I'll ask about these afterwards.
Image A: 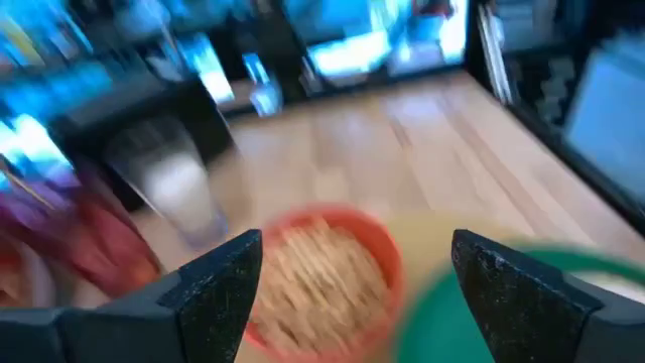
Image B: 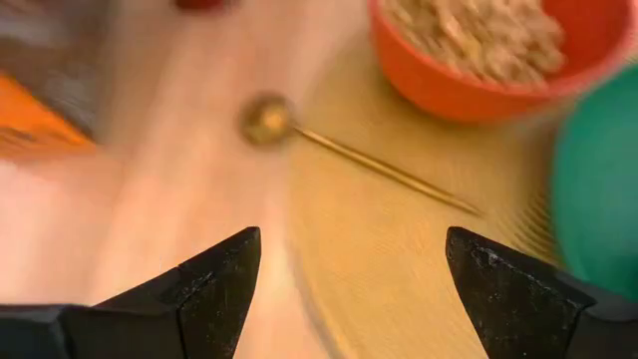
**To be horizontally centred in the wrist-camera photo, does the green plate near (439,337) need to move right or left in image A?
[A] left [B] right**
A

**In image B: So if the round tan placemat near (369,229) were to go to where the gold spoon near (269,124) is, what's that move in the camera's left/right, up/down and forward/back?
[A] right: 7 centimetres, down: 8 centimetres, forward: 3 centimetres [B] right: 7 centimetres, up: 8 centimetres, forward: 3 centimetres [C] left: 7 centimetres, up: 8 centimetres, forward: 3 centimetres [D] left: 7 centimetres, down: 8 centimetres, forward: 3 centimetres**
C

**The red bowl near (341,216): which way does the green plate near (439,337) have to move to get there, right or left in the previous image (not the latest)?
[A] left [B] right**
A

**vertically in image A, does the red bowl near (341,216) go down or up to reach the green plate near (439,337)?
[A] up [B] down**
B

